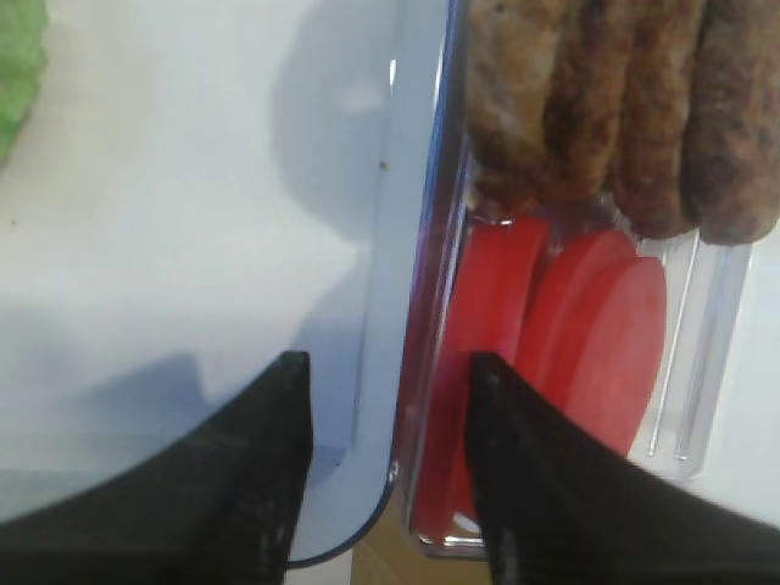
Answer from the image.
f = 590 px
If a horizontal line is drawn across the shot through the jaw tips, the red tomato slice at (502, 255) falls above it.
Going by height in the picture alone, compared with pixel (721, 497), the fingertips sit higher.
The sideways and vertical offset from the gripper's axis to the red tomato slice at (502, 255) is 3 cm to the right and 2 cm up.
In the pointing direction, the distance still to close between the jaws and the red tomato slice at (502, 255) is 3 cm.
